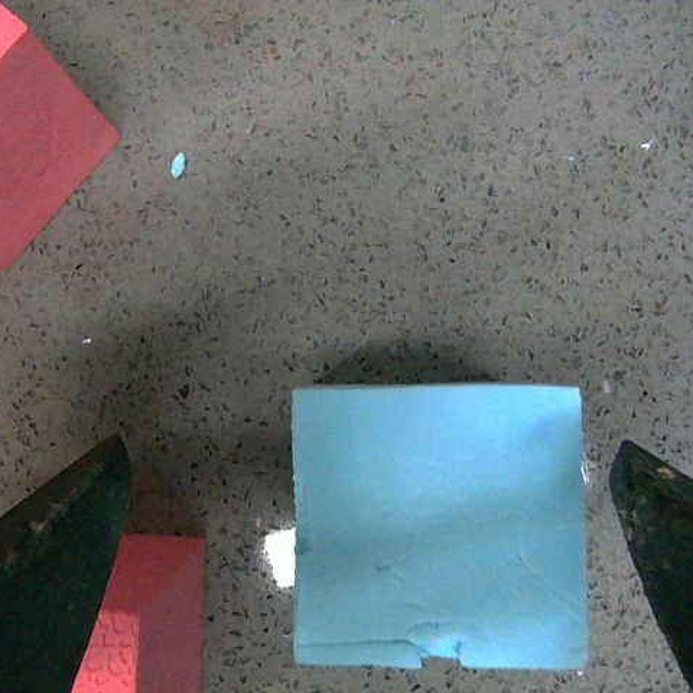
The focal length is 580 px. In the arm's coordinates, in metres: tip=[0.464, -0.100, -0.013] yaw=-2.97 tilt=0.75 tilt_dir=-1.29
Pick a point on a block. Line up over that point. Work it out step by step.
Block: at (436, 527)
Where the gripper would land: (369, 462)
Gap right in the image ≈ 0.014 m
Gap up in the image ≈ -0.013 m
Image right, in the arm's axes = (cos(yaw), sin(yaw)) = (cos(-2.97), sin(-2.97)) = (-0.985, -0.171)
Image up, in the arm's axes = (-sin(yaw), cos(yaw)) = (0.171, -0.985)
Move = gap right · image right + gap up · image up = 0.014 · (-0.985, -0.171) + (-0.013) · (0.171, -0.985) = (-0.016, 0.010) m
Goal = tip + move = (0.464, -0.100) + (-0.016, 0.010) = (0.448, -0.090) m
Distance to move = √((-0.016)² + 0.010²) = 0.019 m
Lined up before the move (within 0.02 m)? 0.019 < 0.02, so yes
